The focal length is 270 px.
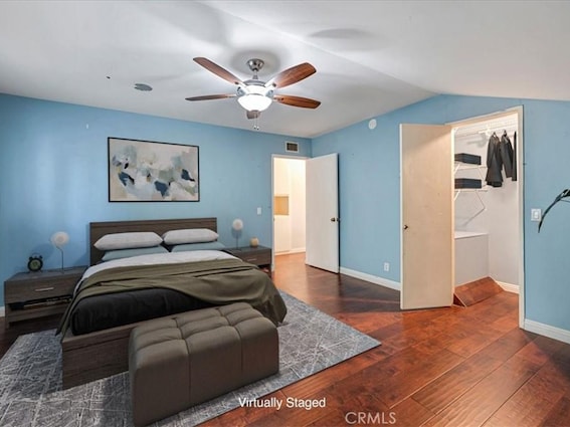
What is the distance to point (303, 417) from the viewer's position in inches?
62.3

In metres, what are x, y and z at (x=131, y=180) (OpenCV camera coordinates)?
(-2.22, -0.48, 3.86)

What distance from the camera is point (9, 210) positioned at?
10.4 feet

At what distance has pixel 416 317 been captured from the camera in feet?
9.75

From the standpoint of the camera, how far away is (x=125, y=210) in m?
3.83

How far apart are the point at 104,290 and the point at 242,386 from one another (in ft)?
4.24

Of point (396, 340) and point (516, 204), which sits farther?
point (516, 204)

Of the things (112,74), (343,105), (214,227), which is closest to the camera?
(112,74)

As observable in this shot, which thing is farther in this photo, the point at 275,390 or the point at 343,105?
the point at 343,105

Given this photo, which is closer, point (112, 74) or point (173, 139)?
point (112, 74)

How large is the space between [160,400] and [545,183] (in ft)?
11.7

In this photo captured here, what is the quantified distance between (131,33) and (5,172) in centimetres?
257

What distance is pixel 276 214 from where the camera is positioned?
7017 millimetres

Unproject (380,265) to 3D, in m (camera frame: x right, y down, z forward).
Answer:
(1.46, 0.80, 4.18)

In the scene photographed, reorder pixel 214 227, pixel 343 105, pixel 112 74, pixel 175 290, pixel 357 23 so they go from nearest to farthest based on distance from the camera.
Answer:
pixel 357 23 → pixel 175 290 → pixel 112 74 → pixel 343 105 → pixel 214 227

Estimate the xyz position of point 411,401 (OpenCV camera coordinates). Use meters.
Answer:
(0.79, 1.18, 1.71)

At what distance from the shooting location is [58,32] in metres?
1.99

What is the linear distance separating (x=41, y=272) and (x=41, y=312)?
471 mm

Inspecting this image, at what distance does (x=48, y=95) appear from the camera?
10.5ft

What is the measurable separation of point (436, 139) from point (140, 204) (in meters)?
4.05

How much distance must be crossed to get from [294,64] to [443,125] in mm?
1998

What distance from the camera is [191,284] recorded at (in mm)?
2331

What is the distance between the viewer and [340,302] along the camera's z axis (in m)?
3.41
